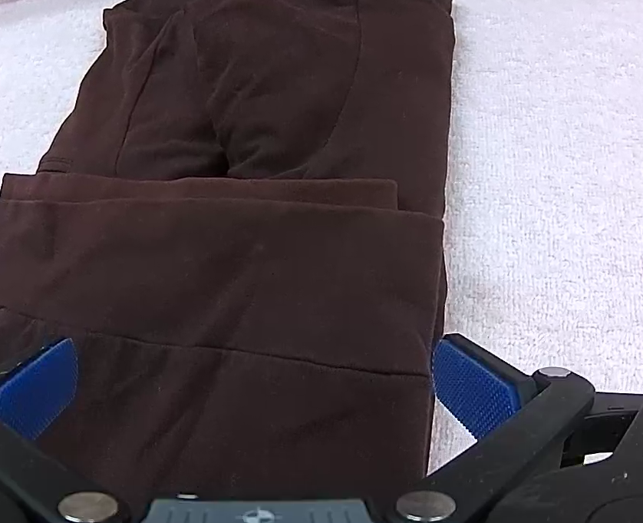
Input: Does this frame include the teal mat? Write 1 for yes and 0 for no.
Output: 0
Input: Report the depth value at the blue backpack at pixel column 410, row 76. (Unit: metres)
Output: not visible
Input: Hey, which is nearer the camera, point column 642, row 277 or the pale towel at pixel column 628, row 105?
Output: point column 642, row 277
